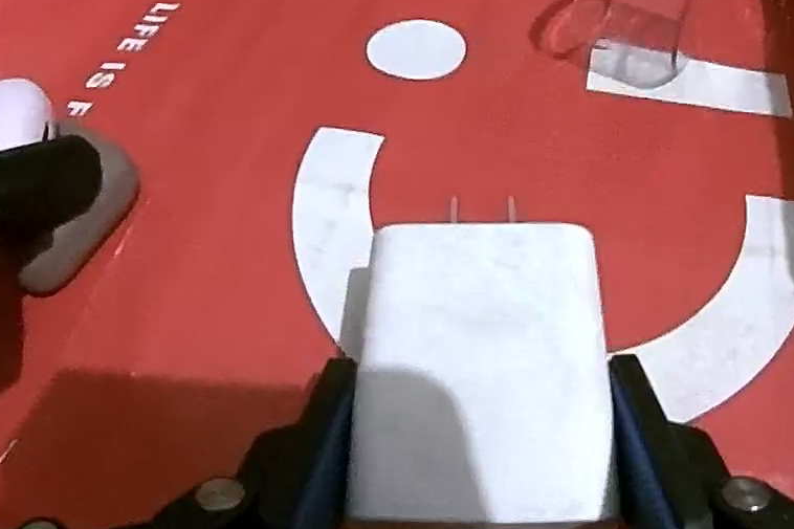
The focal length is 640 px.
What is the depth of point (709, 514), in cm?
7.2
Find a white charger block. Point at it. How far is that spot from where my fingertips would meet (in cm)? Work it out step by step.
Where the fingertips would meet: pixel (485, 387), depth ≈ 12.9 cm
White charger block: pixel (480, 436), depth ≈ 9.6 cm
Forward = object depth − fingertip depth = 9.6 − 12.9 = -3.3 cm
Right of the fingertips ≈ -0.1 cm
Down from the fingertips ≈ -0.1 cm
Distance = √(forward² + right² + down²) = √((-3.3)² + (-0.1)² + (-0.1)²) = 3.3 cm
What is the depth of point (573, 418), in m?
0.098
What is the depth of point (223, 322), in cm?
14.0
